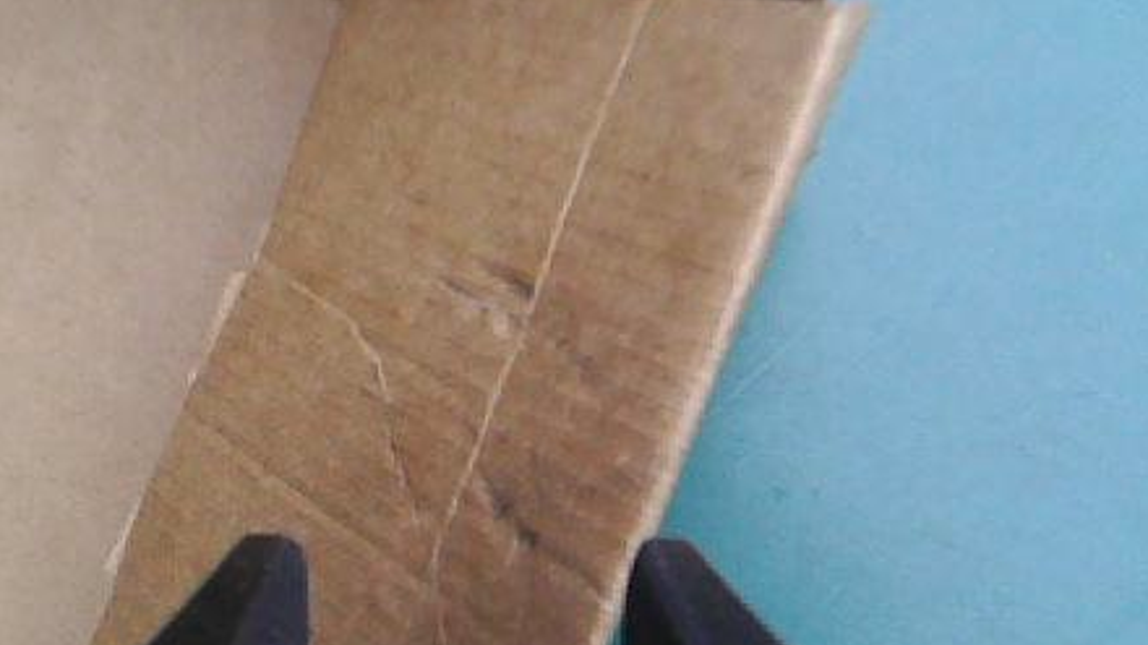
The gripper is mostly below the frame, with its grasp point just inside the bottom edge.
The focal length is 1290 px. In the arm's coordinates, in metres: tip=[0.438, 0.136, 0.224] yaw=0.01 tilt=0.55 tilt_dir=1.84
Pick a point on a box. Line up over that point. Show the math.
Box: at (170, 142)
Spot straight below the gripper: (564, 565)
Offset right in the picture ≈ -0.090 m
Offset up in the picture ≈ 0.094 m
Picture right, in the arm's axes = (cos(yaw), sin(yaw)) = (cos(0.01), sin(0.01)) = (1.000, 0.010)
Picture up, in the arm's axes = (-sin(yaw), cos(yaw)) = (-0.010, 1.000)
Move = offset right · picture right + offset up · picture up = -0.090 · (1.000, 0.010) + 0.094 · (-0.010, 1.000) = (-0.091, 0.093) m
Target = tip + move = (0.438, 0.136) + (-0.091, 0.093) = (0.347, 0.229) m
Distance to move = √((-0.091)² + 0.093²) = 0.130 m
Already lined up (within 0.02 m)? 0.130 ≥ 0.02, so no
